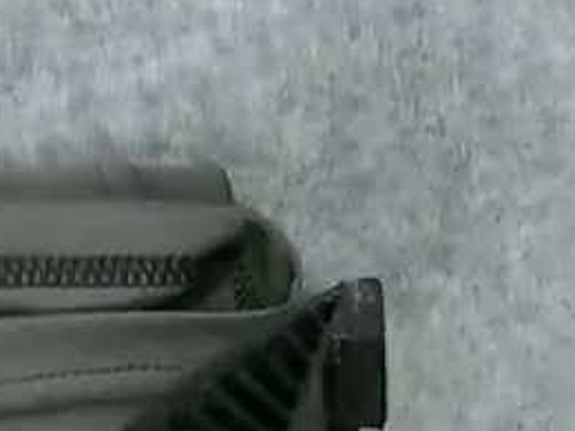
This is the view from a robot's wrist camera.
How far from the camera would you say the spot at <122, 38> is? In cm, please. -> That's 25.1 centimeters.
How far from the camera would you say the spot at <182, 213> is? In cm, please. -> That's 22.8 centimeters.
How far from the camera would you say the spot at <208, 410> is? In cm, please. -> That's 10.6 centimeters.
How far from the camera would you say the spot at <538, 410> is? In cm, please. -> That's 25.0 centimeters.
